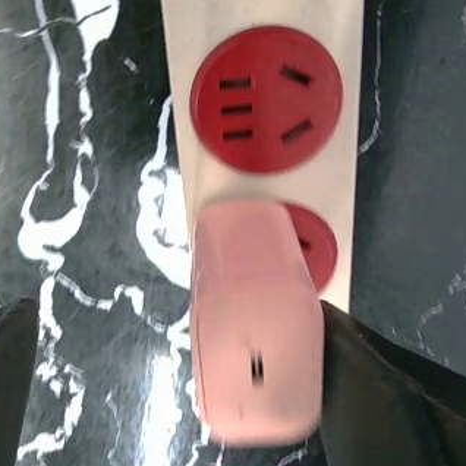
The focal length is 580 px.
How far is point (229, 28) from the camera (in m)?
0.132
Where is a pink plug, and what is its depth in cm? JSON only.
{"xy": [255, 314], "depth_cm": 11.8}
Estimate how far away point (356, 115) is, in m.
0.140
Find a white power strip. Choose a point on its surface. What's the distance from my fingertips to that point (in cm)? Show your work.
Where the fingertips would meet: at (168, 314), depth ≈ 14.9 cm
White power strip: at (318, 5), depth ≈ 12.8 cm
Forward = object depth - fingertip depth = 12.8 - 14.9 = -2.1 cm
Right of the fingertips ≈ 3.4 cm
Down from the fingertips ≈ -7.2 cm
Total distance = √(forward² + right² + down²) = √((-2.1)² + 3.4² + (-7.2)²) = 8.2 cm
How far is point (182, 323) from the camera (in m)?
0.209
